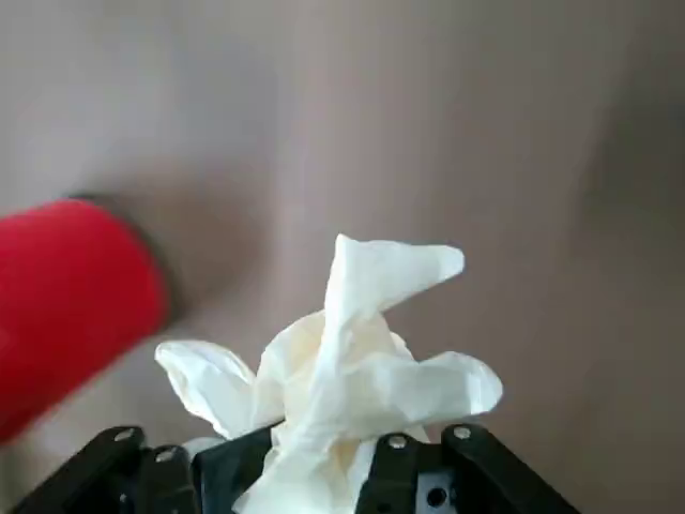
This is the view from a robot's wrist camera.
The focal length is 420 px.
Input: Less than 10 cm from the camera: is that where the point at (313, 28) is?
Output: No
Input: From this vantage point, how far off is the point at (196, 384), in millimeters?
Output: 142 mm
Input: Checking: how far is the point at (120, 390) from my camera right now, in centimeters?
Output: 55.2 cm
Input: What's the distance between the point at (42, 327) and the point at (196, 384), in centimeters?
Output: 25.9 cm
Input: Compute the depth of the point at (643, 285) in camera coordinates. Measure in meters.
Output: 0.329 m
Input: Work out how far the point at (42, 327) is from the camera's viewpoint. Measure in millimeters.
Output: 323 mm
